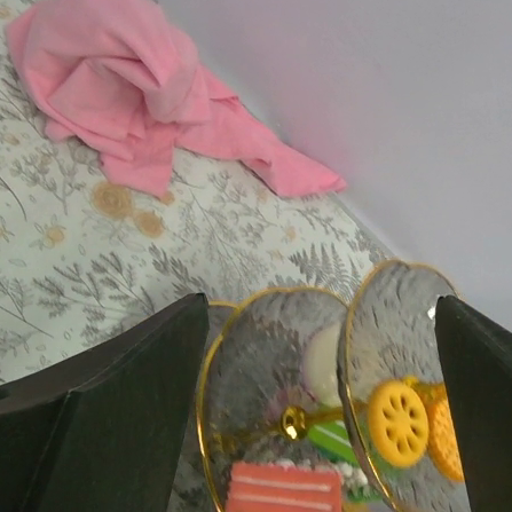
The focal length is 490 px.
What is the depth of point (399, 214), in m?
0.718
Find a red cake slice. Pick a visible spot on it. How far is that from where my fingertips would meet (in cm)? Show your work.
Where the fingertips would meet: pixel (322, 304), depth ≈ 14.9 cm
Red cake slice: pixel (268, 488), depth ≈ 30.3 cm
Ahead = object depth - fingertip depth = 30.3 - 14.9 = 15.4 cm
Right of the fingertips ≈ -3.6 cm
Down from the fingertips ≈ 13.4 cm
Straight-line distance = sqrt(ahead^2 + right^2 + down^2) = sqrt(15.4^2 + (-3.6)^2 + 13.4^2) = 20.7 cm
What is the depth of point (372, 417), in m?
0.253
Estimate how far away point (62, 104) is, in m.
0.421
